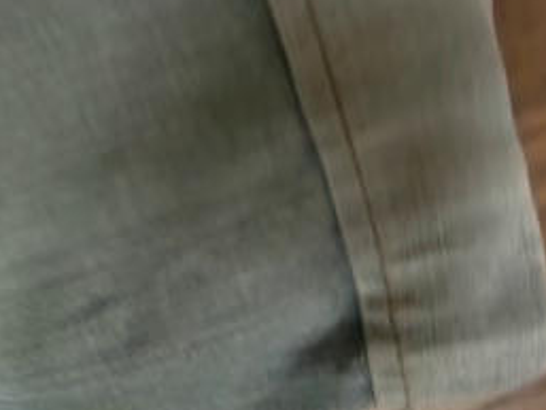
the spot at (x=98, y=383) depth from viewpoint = 5.8 inches
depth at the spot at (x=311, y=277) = 5.6 inches
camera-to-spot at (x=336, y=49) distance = 5.1 inches
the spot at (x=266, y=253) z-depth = 5.6 inches
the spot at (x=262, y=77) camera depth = 5.2 inches
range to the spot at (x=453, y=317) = 5.6 inches
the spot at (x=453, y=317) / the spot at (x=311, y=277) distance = 1.2 inches
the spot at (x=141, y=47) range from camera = 5.1 inches
